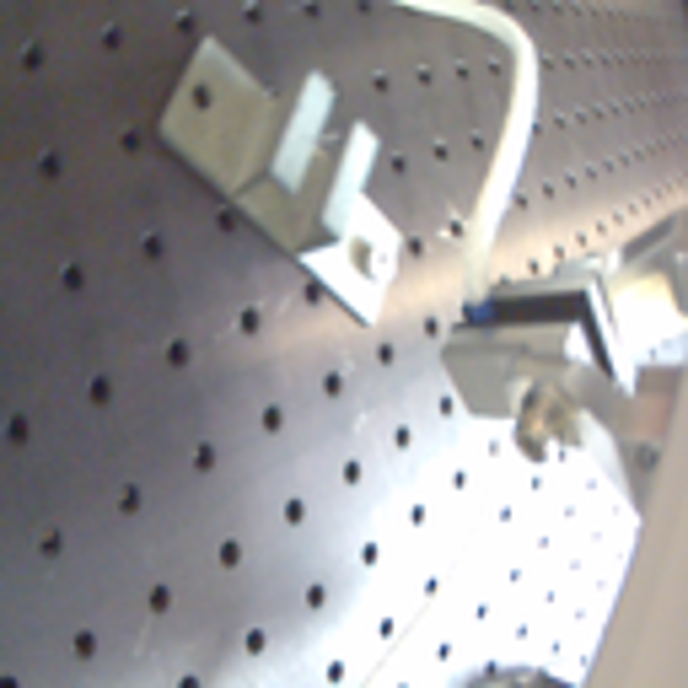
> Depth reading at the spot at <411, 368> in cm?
21.1
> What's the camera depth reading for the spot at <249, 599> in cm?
17.0
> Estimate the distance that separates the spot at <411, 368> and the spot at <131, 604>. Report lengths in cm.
11.7
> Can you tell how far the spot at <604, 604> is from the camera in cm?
30.2
